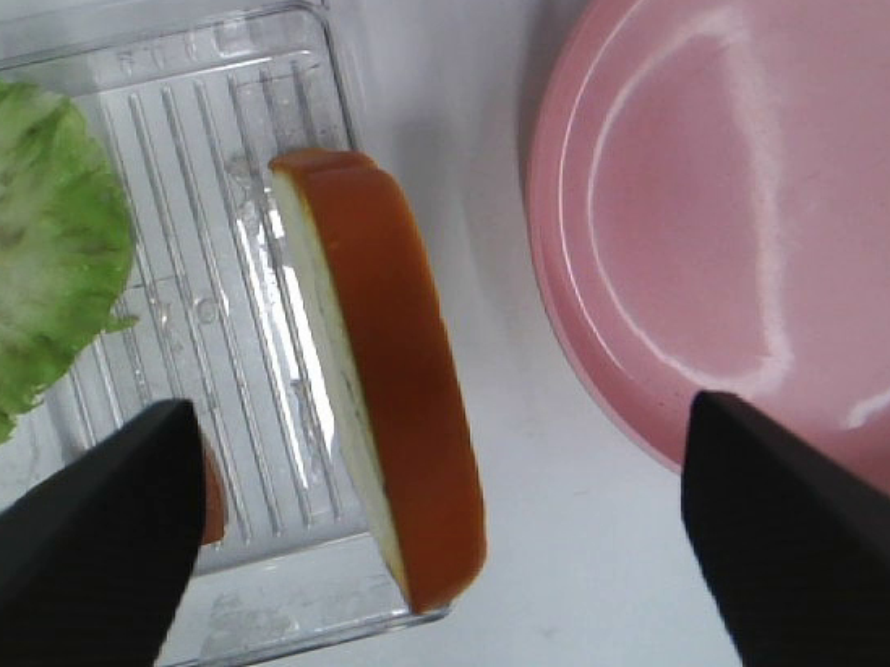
After a horizontal flip (left swapped with right), which half of the image would the lettuce be in, right or left? Answer in JSON. -> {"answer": "right"}
Would shifting the gripper to the left, as the camera sees it, shrink its sideways misalignment with the lettuce? Answer in JSON. -> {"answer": "yes"}
